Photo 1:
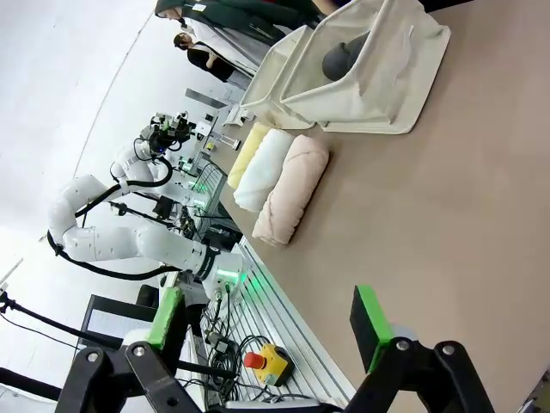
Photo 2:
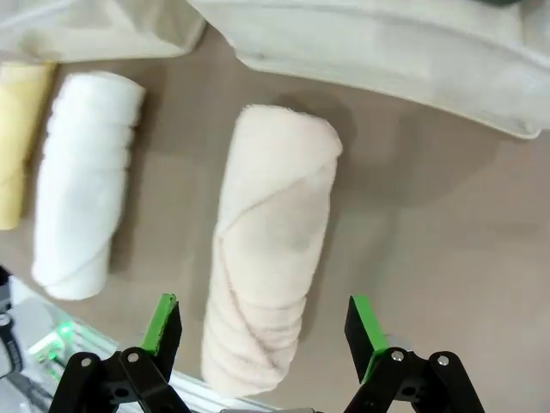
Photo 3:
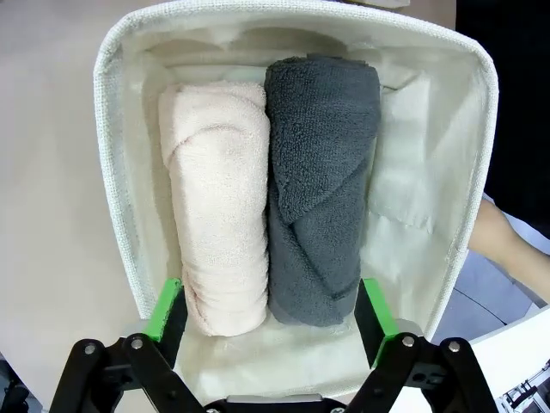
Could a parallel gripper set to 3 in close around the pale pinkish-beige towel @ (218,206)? yes
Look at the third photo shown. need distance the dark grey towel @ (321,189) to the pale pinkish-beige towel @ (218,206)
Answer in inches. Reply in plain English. Around 2.6 in.
